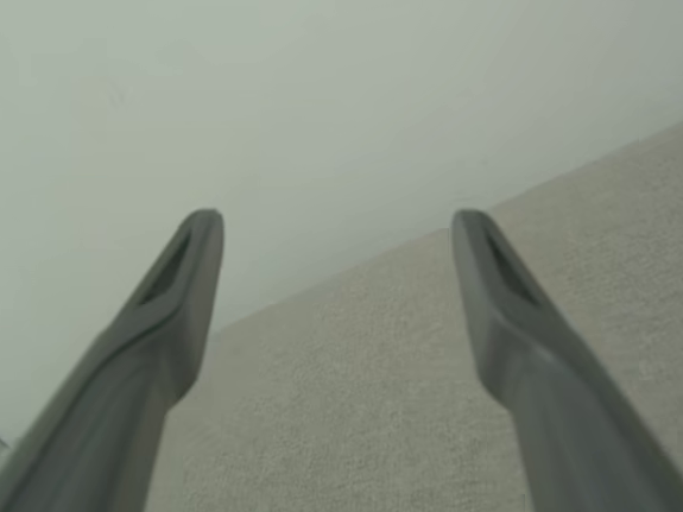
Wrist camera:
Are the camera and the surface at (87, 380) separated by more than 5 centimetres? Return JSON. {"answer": true}
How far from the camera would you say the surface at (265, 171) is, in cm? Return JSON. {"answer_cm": 66.8}
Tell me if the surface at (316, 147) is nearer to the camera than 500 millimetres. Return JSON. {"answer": false}
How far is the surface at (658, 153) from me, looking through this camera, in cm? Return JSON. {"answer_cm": 39.5}
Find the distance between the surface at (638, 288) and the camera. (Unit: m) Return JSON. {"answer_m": 0.306}
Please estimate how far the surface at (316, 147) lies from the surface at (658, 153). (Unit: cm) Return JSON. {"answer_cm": 35.2}
